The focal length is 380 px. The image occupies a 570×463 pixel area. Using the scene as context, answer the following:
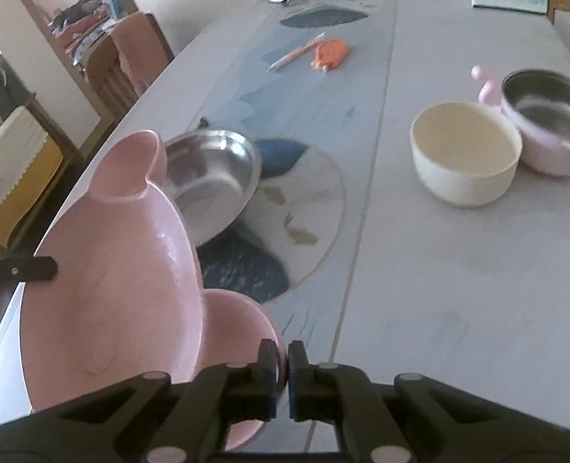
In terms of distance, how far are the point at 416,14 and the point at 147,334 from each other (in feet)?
2.321

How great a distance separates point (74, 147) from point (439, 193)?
213.9 cm

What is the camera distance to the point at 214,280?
0.375 m

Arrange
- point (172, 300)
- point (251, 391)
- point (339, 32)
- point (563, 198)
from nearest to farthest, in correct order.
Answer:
point (251, 391)
point (172, 300)
point (563, 198)
point (339, 32)

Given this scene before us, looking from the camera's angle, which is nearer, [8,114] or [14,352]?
[14,352]

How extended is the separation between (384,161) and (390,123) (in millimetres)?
67

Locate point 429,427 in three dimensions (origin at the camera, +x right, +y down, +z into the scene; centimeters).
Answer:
(2.9, 3.8, 6.4)

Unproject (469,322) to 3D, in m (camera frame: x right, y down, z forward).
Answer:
(0.152, 0.072, 0.278)

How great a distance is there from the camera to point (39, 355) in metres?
0.230

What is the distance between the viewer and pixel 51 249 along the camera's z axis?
0.257m

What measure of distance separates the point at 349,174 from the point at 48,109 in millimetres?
2096

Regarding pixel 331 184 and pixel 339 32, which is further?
pixel 339 32

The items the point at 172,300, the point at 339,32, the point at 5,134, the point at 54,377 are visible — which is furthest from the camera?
the point at 5,134

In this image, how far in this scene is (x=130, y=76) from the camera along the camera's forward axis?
3.669 ft

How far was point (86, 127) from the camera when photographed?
2.100m

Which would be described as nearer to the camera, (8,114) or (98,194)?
(98,194)

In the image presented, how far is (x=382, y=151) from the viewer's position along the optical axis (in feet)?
1.367

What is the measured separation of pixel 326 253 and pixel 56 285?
0.239 m

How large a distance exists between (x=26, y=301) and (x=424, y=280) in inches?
12.95

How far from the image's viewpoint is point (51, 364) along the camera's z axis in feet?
0.753

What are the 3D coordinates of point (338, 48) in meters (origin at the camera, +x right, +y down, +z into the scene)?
(0.085, -0.296, 0.557)

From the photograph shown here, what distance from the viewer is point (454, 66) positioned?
0.481 meters

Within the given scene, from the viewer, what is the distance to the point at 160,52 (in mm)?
1183
